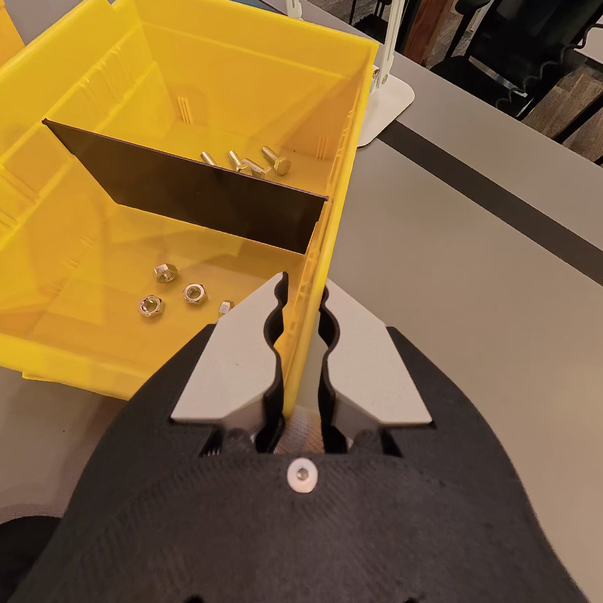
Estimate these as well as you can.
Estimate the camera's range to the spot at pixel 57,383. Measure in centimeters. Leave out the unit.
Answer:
18.3
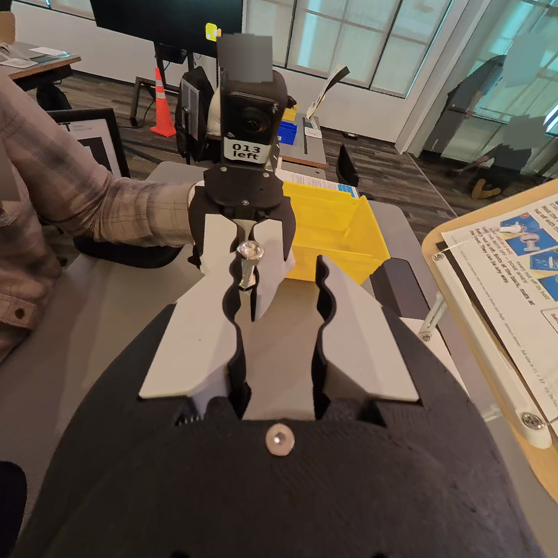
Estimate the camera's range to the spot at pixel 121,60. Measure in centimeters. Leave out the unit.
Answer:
379.1
